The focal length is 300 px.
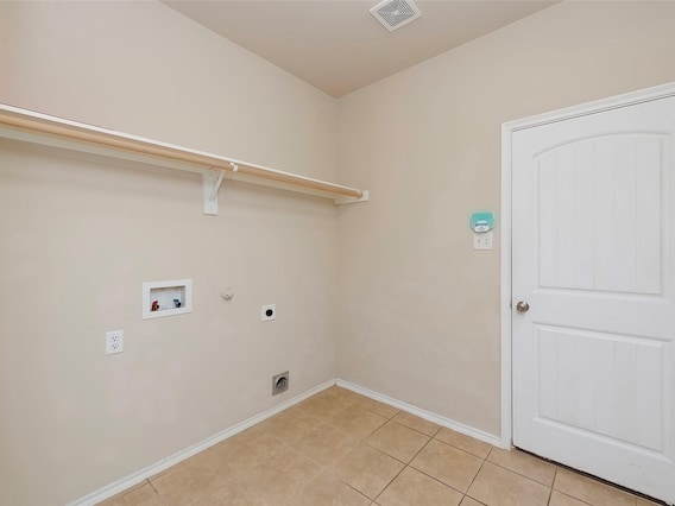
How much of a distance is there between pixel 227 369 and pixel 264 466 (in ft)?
2.04

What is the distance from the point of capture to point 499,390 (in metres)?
1.90

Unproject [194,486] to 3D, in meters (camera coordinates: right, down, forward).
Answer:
(-0.75, 1.23, 1.64)

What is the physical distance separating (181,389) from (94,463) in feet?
1.52

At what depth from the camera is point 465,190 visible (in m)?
2.03

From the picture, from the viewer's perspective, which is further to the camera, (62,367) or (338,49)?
(338,49)

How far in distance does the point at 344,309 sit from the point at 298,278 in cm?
56

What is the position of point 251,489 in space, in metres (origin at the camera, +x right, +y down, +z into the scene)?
(-0.44, 1.24, 1.61)

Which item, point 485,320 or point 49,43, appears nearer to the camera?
point 49,43

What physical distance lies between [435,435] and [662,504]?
1.11 metres

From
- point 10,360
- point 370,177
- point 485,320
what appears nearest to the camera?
point 10,360

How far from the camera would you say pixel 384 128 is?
2493mm

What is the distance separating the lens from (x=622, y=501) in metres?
1.44

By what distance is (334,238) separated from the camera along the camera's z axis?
9.27 ft

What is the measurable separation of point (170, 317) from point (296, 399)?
4.05 ft

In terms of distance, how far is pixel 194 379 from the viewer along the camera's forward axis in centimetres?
192

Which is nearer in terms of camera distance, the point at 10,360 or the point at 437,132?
the point at 10,360

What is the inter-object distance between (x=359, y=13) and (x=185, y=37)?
3.46 feet

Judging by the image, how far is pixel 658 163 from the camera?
4.60ft

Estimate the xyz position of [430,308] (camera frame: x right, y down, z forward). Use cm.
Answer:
(70, 41, 221)

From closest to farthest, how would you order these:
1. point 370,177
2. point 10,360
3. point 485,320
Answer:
1. point 10,360
2. point 485,320
3. point 370,177

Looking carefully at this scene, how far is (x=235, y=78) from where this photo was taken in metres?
2.12

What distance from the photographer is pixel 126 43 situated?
167cm
